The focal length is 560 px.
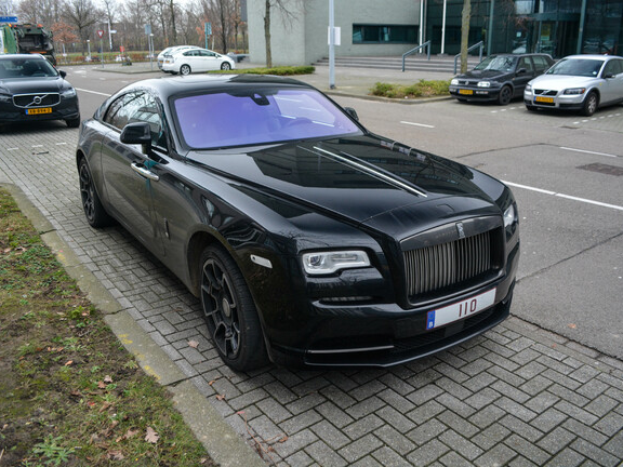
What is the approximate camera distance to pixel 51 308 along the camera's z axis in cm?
440

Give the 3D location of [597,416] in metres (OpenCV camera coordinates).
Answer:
(1.61, 1.03, 3.12)

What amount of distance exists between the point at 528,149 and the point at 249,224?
30.7 feet

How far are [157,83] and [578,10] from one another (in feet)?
101

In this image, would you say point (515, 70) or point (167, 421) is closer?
point (167, 421)

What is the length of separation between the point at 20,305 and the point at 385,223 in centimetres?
311

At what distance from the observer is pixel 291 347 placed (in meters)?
3.04

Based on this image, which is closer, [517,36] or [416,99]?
[416,99]

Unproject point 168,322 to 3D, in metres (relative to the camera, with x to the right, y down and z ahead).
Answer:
(-1.08, 0.67, 4.24)

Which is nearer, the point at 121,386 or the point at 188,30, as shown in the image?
the point at 121,386

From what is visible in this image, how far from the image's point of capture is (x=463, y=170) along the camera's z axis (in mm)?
4081

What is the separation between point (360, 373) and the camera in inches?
141

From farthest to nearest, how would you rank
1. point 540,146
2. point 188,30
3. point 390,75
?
1. point 188,30
2. point 390,75
3. point 540,146

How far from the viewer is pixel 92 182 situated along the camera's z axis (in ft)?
19.9

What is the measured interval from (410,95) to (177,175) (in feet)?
56.7

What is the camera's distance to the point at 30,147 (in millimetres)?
11740

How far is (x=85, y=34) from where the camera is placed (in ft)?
243

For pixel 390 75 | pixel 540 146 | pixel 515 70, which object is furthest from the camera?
pixel 390 75

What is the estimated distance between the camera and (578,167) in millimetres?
9576

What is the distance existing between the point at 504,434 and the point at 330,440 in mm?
932

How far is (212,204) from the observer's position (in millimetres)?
3521

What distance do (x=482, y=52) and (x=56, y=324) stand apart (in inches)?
1393

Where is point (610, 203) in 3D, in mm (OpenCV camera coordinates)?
(3935, -391, 7311)
